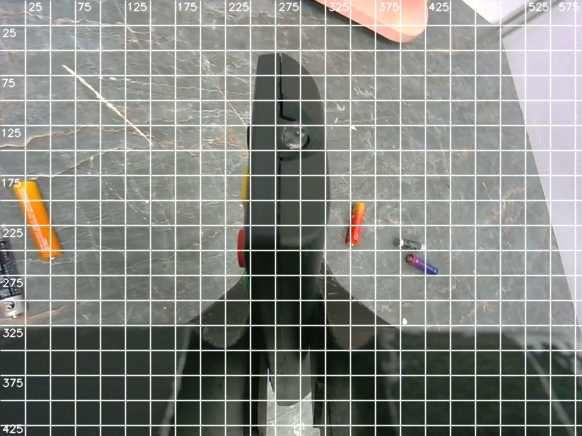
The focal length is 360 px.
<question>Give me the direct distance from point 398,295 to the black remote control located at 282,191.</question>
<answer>Approximately 0.321 m.</answer>
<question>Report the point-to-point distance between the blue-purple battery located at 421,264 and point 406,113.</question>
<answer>Approximately 0.192 m.</answer>
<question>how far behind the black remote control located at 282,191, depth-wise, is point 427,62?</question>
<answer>Approximately 0.456 m.</answer>
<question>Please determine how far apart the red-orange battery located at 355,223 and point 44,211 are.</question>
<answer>Approximately 0.235 m.</answer>
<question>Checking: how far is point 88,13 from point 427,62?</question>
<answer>Approximately 0.439 m.</answer>
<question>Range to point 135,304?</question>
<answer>Approximately 0.212 m.</answer>
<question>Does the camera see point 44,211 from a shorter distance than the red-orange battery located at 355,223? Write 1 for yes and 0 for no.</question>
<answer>1</answer>
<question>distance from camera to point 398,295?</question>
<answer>Approximately 0.351 m.</answer>
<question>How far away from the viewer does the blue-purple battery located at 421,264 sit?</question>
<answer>Approximately 0.372 m.</answer>
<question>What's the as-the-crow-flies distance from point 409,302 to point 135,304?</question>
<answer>Approximately 0.258 m.</answer>
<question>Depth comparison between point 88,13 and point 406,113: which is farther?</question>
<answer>Point 406,113.</answer>
